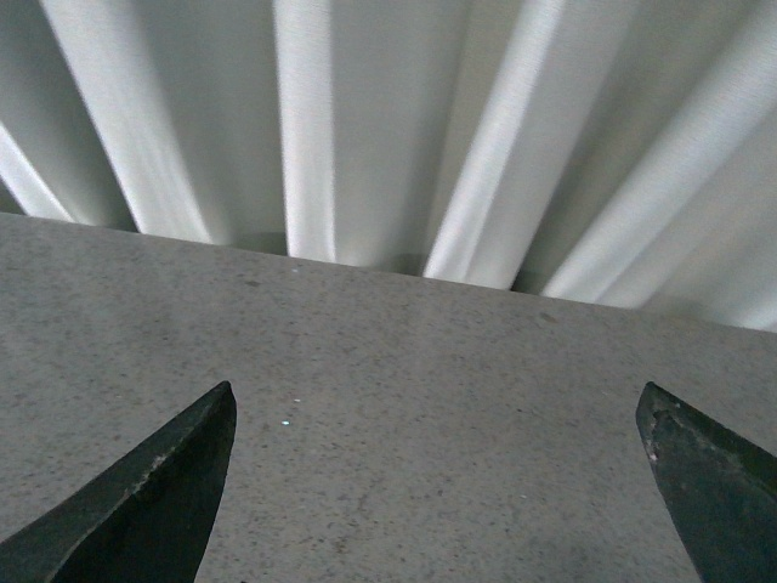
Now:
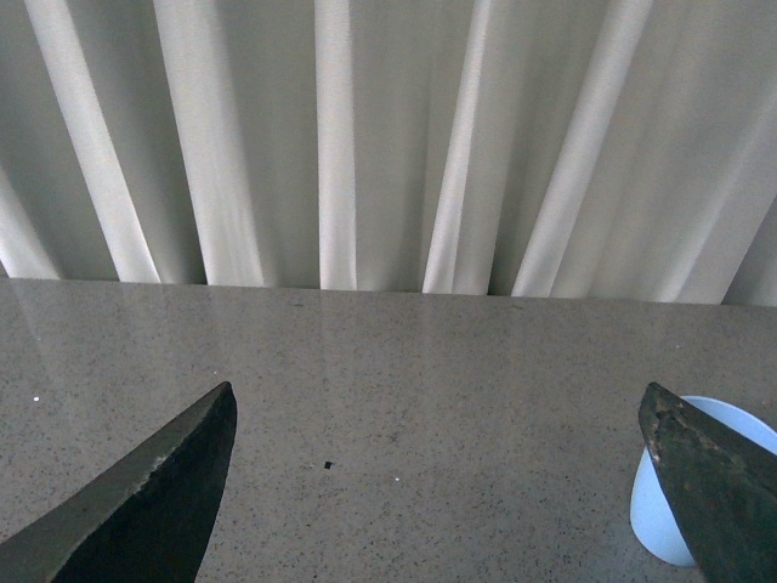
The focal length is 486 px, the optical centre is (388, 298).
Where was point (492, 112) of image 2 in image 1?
[577, 47]
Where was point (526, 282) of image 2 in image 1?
[567, 283]
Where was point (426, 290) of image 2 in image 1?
[430, 274]
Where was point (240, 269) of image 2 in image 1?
[177, 220]
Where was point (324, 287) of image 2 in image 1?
[292, 253]
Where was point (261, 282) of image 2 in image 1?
[207, 238]
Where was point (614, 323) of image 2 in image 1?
[676, 361]
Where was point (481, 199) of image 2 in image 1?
[527, 178]
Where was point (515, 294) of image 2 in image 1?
[549, 294]
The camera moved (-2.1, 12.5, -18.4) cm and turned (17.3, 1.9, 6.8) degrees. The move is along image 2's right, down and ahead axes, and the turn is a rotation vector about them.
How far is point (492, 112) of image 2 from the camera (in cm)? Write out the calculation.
Match in image 1: (577, 47)
Lens distortion: small
Without the rotation = (577, 47) rotated by (-17.3, -1.9, -6.8) degrees = (521, 197)
Shift in y = 197 - 112 = 85 px
Pixels from centre = 197 - 298 = -101 px
Depth = (focal length * move down - pixels from centre * move ahead) / shift = (486 * 12.5 - (-101) * (-18.4)) / 85 = (6075 - 1858.4) / 85 = 4216.6 / 85 = 49.6 cm
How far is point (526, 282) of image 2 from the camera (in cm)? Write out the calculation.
Match in image 1: (567, 283)
Lens distortion: small
Without the rotation = (567, 283) rotated by (-17.3, -1.9, -6.8) degrees = (560, 411)
Shift in y = 411 - 282 = 129 px
Pixels from centre = 411 - 298 = 113 px
Depth = (focal length * move down - pixels from centre * move ahead) / shift = (486 * 12.5 - 113 * (-18.4)) / 129 = (6075 - (-2079.2)) / 129 = 8154.2 / 129 = 63.2 cm
